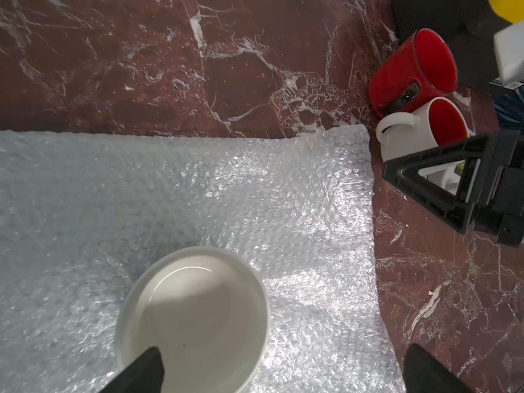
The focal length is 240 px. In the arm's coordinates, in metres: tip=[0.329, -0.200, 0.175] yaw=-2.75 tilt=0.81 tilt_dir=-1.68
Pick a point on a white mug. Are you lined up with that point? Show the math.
White mug: at (411, 133)
Spot straight below the gripper: (207, 307)
Offset right in the image ≈ 0.229 m
Offset up in the image ≈ 0.195 m
Image right, in the arm's axes = (cos(yaw), sin(yaw)) = (cos(-2.75), sin(-2.75)) = (-0.924, -0.382)
Image up, in the arm's axes = (-sin(yaw), cos(yaw)) = (0.382, -0.924)
Move = offset right · image right + offset up · image up = 0.229 · (-0.924, -0.382) + 0.195 · (0.382, -0.924) = (-0.137, -0.268) m
Goal = tip + move = (0.329, -0.200) + (-0.137, -0.268) = (0.192, -0.468) m
Distance to move = √((-0.137)² + (-0.268)²) = 0.301 m
Lined up (within 0.02 m)? 0.301 ≥ 0.02, so no
